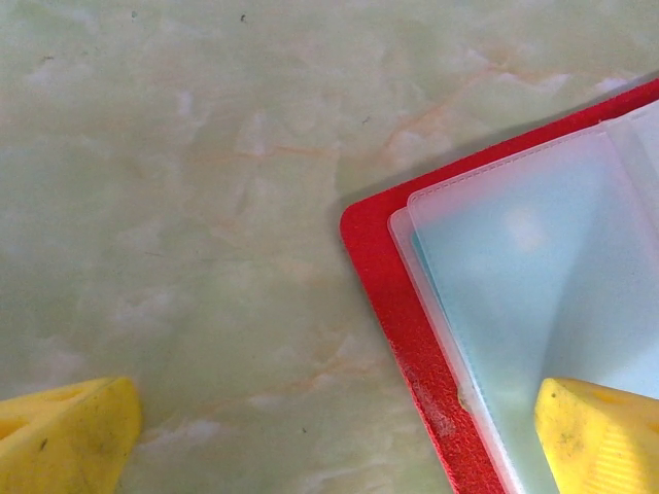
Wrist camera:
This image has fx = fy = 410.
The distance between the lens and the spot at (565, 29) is 11.8 cm.
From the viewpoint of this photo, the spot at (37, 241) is 9.7 cm away.
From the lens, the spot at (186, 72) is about 10.6 cm away.
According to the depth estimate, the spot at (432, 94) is 11.1 cm from the camera.
